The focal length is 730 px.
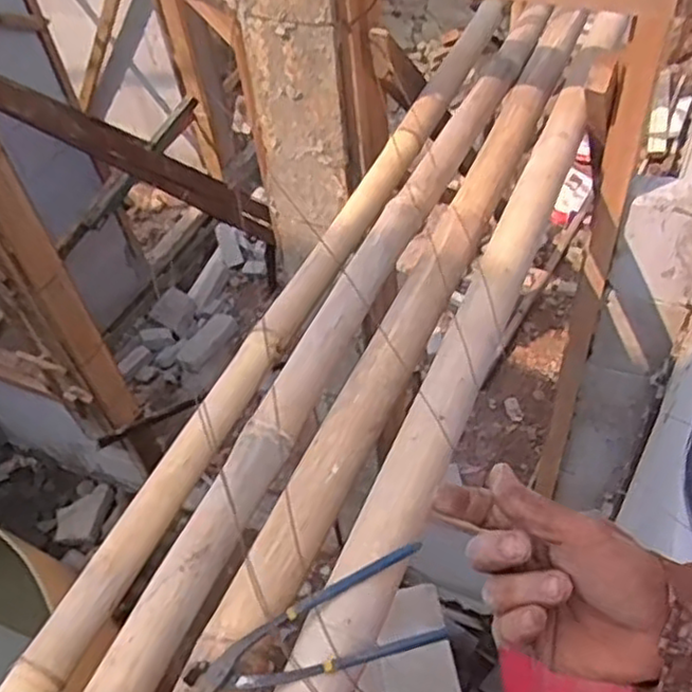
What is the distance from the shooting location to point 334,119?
48.41 inches

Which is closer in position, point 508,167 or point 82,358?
point 508,167

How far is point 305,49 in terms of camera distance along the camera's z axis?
1.149 m

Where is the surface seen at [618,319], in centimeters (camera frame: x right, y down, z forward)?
(51.2, -5.0, 133.1)

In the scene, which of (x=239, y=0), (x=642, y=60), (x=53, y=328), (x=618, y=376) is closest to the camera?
(x=642, y=60)

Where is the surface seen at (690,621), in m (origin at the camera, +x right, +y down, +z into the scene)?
(0.167, 0.134, 0.335)

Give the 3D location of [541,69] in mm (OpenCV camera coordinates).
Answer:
(363, -509, 1346)

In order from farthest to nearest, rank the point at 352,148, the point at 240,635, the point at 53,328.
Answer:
the point at 53,328
the point at 352,148
the point at 240,635

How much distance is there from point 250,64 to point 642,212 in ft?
2.223

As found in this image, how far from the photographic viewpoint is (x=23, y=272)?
6.943 ft

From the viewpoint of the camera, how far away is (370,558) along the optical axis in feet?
2.174

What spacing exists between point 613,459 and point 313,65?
1089mm

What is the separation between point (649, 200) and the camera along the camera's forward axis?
3.730 ft

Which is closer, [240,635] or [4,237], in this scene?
[240,635]

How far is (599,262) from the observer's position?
1.256 meters

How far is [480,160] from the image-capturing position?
1.094 m

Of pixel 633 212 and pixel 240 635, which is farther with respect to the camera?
pixel 633 212

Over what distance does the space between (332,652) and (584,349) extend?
100.0 cm

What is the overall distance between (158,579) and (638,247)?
0.923 m

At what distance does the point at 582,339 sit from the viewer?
1417 millimetres

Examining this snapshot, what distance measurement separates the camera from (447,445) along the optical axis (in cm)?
72.9

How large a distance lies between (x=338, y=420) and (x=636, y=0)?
65.5 centimetres

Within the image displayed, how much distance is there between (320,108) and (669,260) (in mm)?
630
